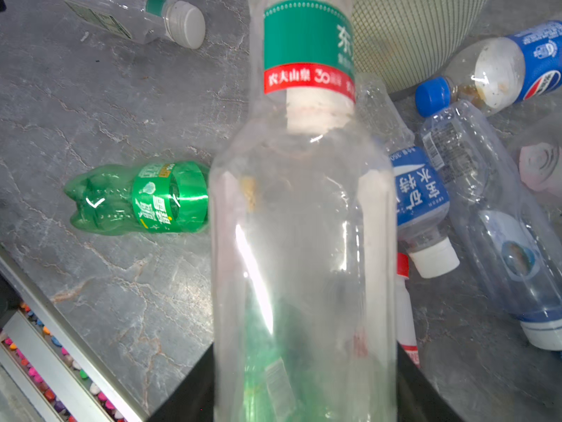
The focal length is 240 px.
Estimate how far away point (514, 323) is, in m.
0.201
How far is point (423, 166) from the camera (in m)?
0.173
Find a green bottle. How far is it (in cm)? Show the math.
Position in the image: (151, 198)
Edge pixels: (135, 167), (138, 231)
Span in pixels = sqrt((138 - 135)^2 + (231 - 167)^2) = 64 px
Real span: about 5.2 cm
Distance = focal length * real span / span in pixels = 240 * 5.2 / 64 = 19.5 cm
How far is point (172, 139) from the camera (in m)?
0.268
